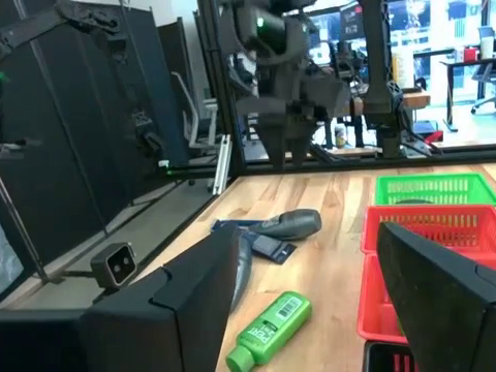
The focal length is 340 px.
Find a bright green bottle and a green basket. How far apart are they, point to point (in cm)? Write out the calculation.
Bright green bottle: at (275, 326), depth ≈ 31.8 cm
Green basket: at (454, 187), depth ≈ 51.8 cm
Difference across the image ≈ 30.1 cm
Depth difference = 51.8 - 31.8 = 20.0 cm
Straight-line distance = sqrt(difference across the image^2 + depth difference^2) = sqrt(30.1^2 + 20.0^2) = 36.1 cm
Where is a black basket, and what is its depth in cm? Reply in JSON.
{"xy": [386, 357], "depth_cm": 24.3}
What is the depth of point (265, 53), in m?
0.420
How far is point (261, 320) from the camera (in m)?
0.323
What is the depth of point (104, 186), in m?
2.822
